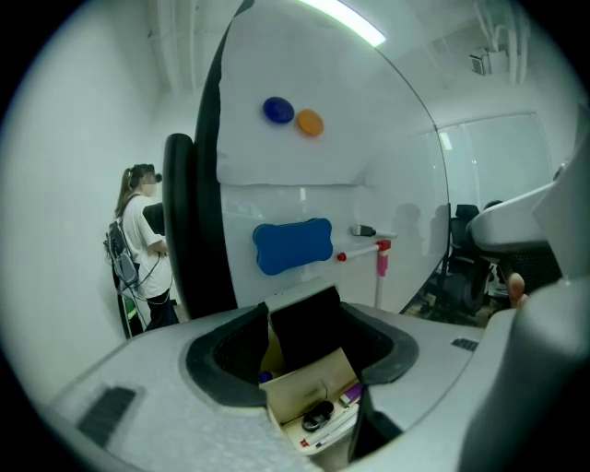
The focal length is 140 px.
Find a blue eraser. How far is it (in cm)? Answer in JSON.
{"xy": [286, 246], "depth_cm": 11.3}
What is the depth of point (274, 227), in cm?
10.8
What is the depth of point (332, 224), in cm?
14.4
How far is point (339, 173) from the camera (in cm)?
14.2
